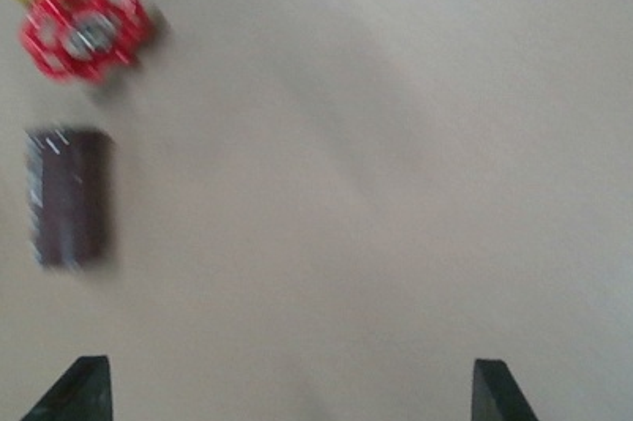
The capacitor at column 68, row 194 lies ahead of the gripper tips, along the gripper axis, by 10.5 centimetres.
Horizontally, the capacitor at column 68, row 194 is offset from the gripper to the left.
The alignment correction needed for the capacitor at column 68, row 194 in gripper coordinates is 10.4 centimetres left and 3.8 centimetres up.
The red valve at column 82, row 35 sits 16.2 centimetres from the gripper's fingertips.
